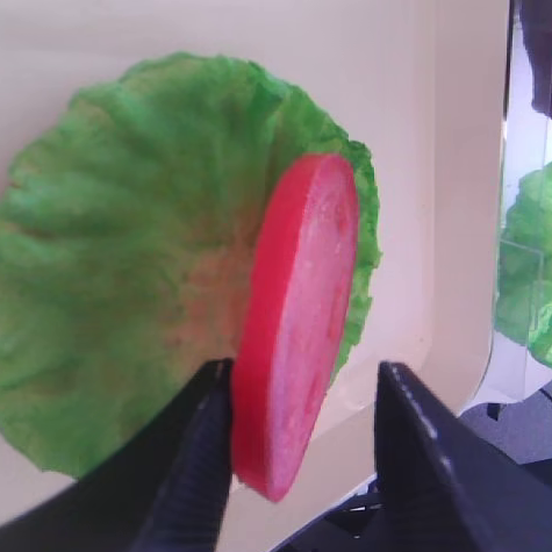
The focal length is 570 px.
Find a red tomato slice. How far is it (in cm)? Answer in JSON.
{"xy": [295, 348], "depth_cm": 10.8}
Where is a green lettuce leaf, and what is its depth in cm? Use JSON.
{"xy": [105, 302], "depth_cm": 13.8}
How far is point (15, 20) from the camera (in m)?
0.126
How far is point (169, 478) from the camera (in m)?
0.075
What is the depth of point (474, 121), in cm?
20.4
